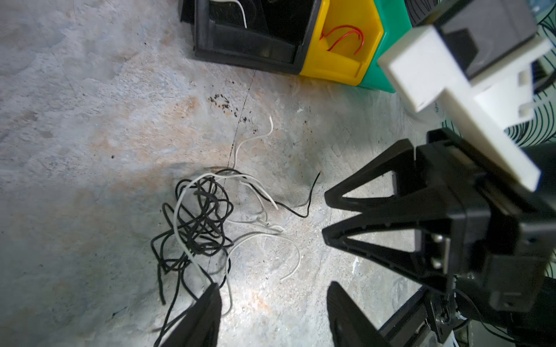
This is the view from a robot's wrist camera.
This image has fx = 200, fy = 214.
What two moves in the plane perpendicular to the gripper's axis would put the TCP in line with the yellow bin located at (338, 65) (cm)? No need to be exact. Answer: 9 to the right, 10 up
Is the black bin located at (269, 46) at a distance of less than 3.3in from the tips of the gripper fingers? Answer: Nope.
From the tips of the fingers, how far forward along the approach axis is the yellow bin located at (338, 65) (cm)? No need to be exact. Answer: 23
